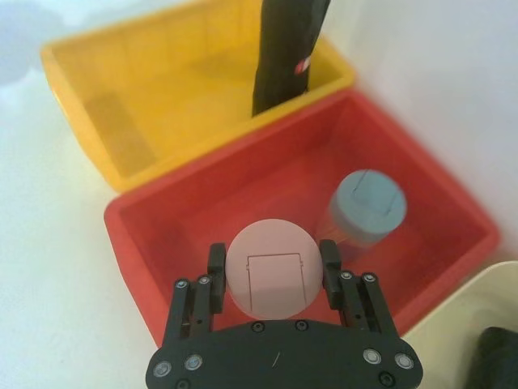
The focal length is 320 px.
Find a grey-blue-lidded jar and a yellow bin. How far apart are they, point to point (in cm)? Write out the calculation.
Grey-blue-lidded jar: pixel (367, 204), depth ~ 21.8 cm
Yellow bin: pixel (151, 89), depth ~ 35.5 cm
Difference across the image ~ 23.2 cm
Depth difference = 35.5 - 21.8 = 13.7 cm
Straight-line distance = sqrt(difference across the image**2 + depth difference**2) = sqrt(23.2**2 + 13.7**2) = 26.9 cm
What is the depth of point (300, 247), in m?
0.164
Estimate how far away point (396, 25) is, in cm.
25.4
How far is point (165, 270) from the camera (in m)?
0.266
